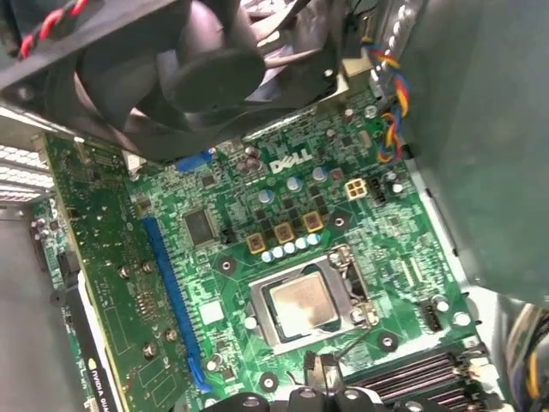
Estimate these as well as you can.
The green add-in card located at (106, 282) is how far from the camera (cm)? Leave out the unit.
16
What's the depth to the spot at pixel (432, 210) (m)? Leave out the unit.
0.20
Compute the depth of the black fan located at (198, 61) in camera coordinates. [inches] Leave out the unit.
4
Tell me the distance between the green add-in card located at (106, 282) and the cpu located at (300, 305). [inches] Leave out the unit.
4
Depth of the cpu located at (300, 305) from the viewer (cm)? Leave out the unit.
20
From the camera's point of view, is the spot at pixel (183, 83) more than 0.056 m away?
yes
